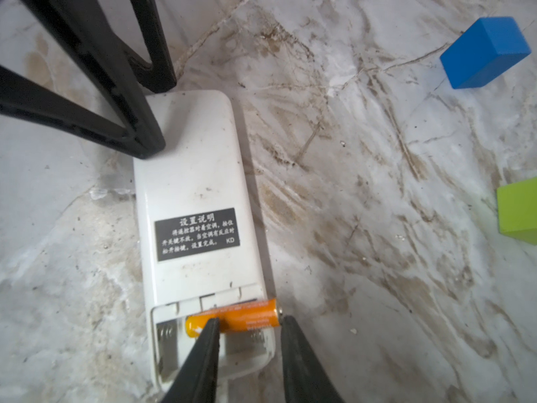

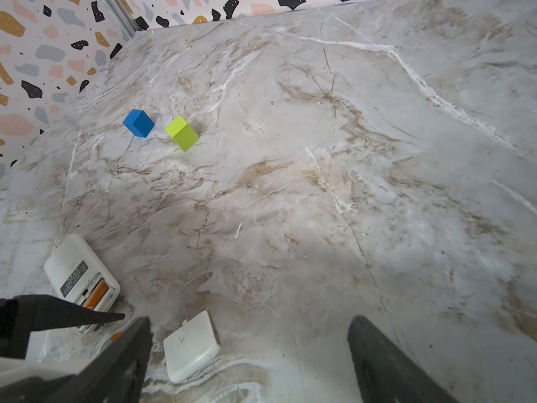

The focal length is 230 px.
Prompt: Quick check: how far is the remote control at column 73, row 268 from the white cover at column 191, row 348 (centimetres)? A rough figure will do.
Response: 18 cm.

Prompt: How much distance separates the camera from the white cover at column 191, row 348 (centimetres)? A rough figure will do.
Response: 19 cm.

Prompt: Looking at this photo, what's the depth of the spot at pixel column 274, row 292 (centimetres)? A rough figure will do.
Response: 20 cm.

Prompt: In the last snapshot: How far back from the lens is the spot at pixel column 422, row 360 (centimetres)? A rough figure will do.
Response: 16 cm.

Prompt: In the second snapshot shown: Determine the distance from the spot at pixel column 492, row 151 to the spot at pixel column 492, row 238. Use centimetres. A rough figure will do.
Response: 8 cm.

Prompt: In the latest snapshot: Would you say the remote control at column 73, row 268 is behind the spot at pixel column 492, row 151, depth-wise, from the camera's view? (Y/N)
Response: Y.

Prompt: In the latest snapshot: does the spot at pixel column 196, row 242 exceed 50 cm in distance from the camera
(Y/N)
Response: N.

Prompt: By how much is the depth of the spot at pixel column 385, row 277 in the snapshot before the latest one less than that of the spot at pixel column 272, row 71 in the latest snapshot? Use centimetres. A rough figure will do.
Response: 22 cm.

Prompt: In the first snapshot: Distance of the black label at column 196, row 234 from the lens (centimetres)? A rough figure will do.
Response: 10 cm.

